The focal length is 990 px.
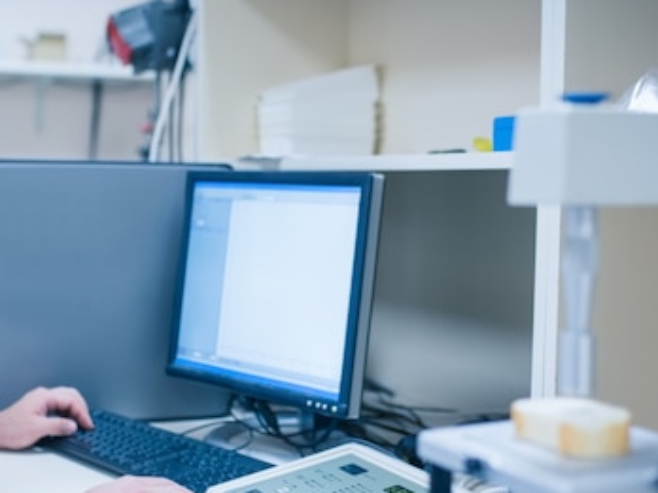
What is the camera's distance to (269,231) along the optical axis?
1.38 m

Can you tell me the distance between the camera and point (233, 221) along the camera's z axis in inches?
56.8

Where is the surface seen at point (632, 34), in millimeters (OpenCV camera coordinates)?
(327, -228, 1100)

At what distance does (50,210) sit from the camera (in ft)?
4.87

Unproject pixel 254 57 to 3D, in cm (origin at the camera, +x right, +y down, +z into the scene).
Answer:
(-14, -35, 183)

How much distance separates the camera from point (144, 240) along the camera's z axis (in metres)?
1.55

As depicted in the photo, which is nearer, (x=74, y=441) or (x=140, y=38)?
(x=74, y=441)

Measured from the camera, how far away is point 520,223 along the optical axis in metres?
1.55

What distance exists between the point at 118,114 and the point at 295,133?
65.2 inches

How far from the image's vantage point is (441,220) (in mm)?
1703

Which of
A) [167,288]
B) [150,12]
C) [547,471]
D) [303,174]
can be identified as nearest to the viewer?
[547,471]

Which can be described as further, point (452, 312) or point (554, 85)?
point (452, 312)

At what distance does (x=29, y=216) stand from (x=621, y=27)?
34.4 inches

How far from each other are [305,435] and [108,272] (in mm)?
403

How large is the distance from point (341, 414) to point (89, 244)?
1.72 feet

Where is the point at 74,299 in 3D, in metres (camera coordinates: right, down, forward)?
(-0.39, 0.08, 1.51)

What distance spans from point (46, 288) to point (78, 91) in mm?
1779

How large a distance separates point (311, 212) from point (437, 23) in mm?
567

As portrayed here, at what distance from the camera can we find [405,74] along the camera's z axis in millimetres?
1816

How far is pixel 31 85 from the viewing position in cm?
306

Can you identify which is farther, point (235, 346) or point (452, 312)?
point (452, 312)

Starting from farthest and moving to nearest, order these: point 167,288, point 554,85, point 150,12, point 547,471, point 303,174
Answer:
point 150,12
point 167,288
point 303,174
point 554,85
point 547,471

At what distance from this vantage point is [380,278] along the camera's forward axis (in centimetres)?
185
